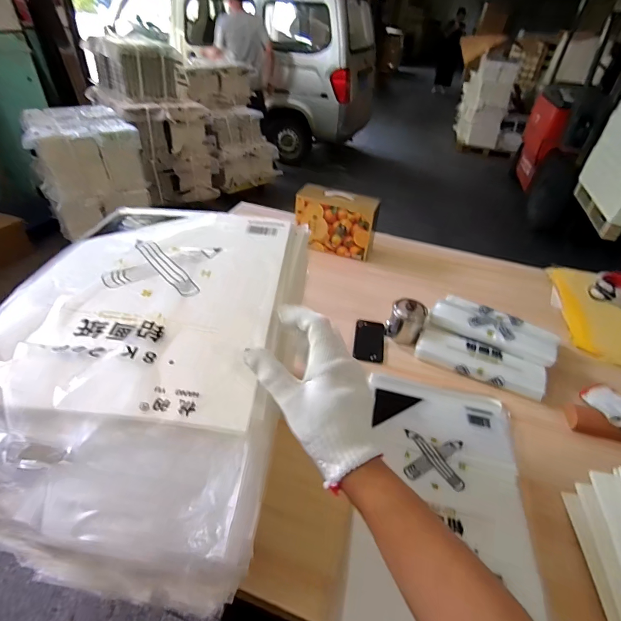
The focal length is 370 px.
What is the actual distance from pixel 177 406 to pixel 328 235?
966 mm

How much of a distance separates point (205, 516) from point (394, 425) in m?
0.56

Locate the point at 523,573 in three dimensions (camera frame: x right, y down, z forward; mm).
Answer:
(331, 409, 569)

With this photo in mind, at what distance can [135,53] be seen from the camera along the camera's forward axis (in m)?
2.16

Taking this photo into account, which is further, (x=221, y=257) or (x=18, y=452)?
(x=221, y=257)

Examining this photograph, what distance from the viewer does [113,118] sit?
1986mm

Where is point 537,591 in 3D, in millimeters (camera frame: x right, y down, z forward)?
(344, 426, 555)

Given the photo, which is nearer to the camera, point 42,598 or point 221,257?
point 221,257

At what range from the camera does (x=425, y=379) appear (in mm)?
879

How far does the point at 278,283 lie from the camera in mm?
454

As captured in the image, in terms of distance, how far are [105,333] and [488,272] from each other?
136.2 cm

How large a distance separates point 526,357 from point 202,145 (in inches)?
95.78

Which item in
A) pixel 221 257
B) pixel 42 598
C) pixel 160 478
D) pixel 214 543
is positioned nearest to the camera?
pixel 214 543

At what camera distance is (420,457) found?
696 mm

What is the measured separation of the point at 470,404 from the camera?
812mm

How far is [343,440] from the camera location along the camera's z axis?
0.971 feet

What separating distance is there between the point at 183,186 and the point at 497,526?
2619 millimetres

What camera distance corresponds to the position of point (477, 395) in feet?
2.72

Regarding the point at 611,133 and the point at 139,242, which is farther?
the point at 611,133

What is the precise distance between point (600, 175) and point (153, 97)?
2.71 m

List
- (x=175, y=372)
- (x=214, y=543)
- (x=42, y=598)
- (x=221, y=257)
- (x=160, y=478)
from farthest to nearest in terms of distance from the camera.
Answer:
(x=42, y=598)
(x=221, y=257)
(x=175, y=372)
(x=160, y=478)
(x=214, y=543)

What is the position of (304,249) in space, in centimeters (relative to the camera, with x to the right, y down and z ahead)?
(-0.9, -9.2, 56.2)

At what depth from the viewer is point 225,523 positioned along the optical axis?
0.25 metres
